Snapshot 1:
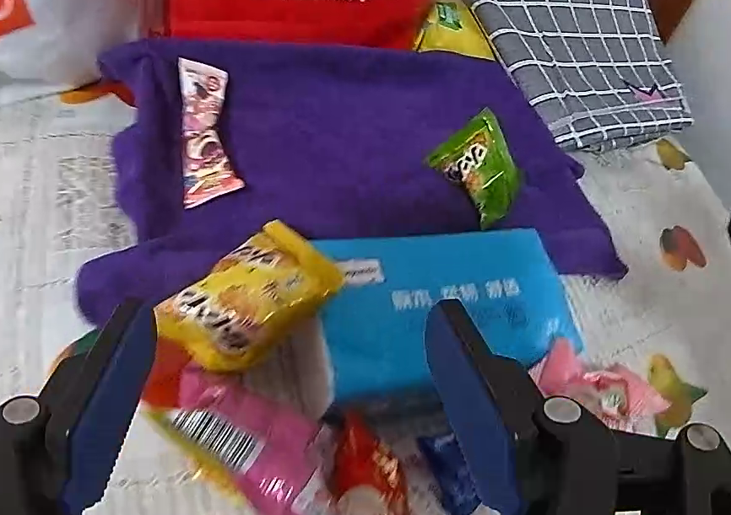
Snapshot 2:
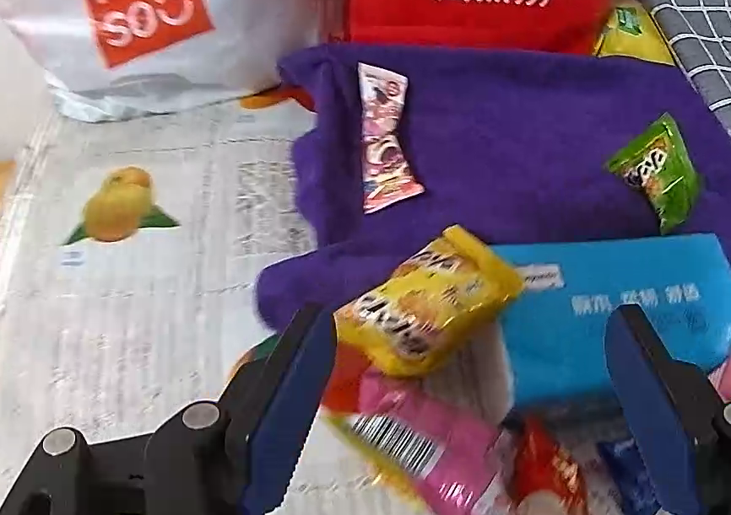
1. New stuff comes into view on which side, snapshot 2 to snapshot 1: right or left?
Right.
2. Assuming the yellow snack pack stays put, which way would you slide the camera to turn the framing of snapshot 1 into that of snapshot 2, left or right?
Left.
